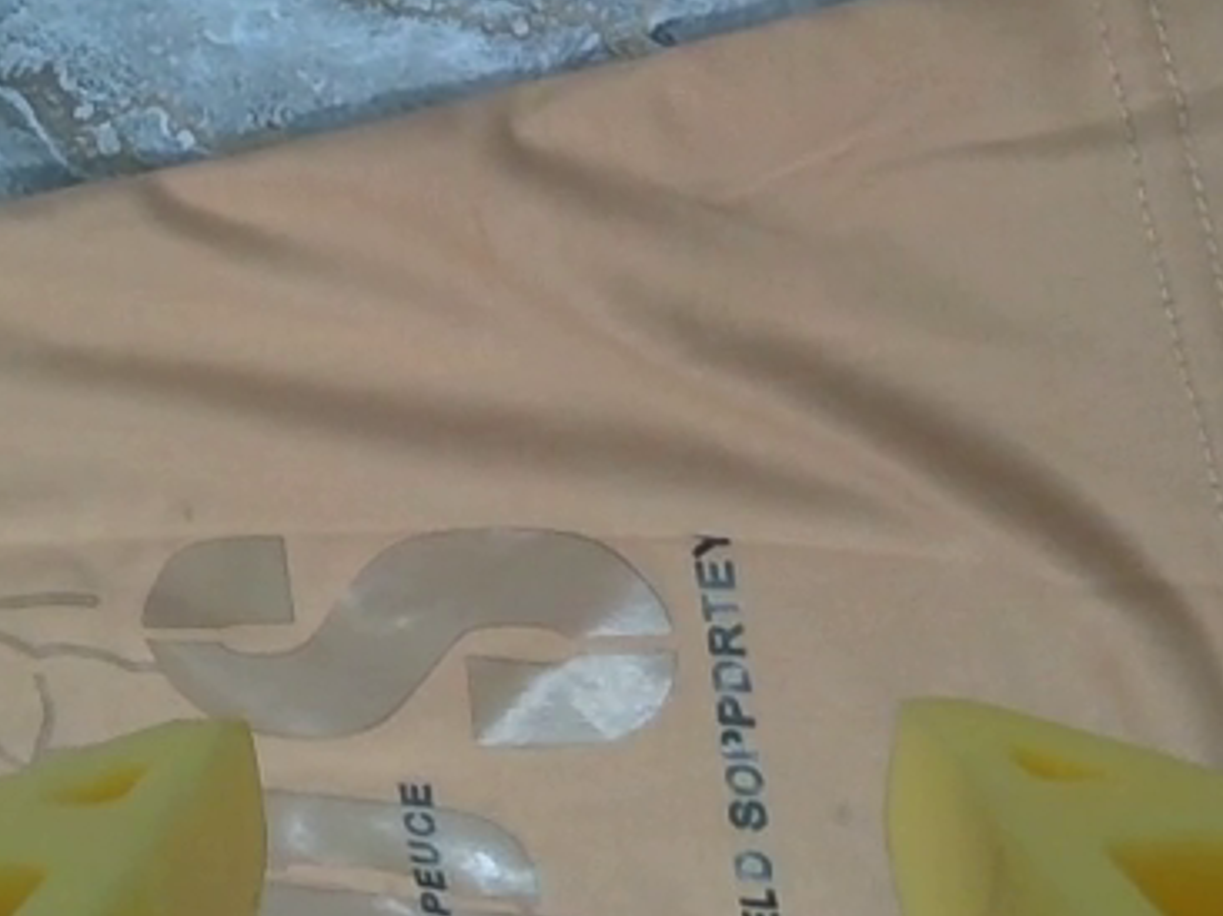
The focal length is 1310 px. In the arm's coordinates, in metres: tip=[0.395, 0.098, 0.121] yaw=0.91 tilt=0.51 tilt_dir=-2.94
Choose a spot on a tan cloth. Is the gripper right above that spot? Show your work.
Tan cloth: at (559, 442)
Where the gripper would land: (852, 437)
Error right in the image ≈ -0.045 m
Error up in the image ≈ -0.004 m
Image right, in the arm's axes = (cos(yaw), sin(yaw)) = (cos(0.91), sin(0.91)) = (0.614, 0.790)
Image up, in the arm's axes = (-sin(yaw), cos(yaw)) = (-0.790, 0.614)
Move = error right × image right + error up × image up = -0.045 × (0.614, 0.790) + (-0.004) × (-0.790, 0.614) = (-0.024, -0.038) m
Goal = tip + move = (0.395, 0.098) + (-0.024, -0.038) = (0.371, 0.060) m
Length of the move = √((-0.024)² + (-0.038)²) = 0.045 m
Lined up (within 0.02 m)? 0.045 ≥ 0.02, so no
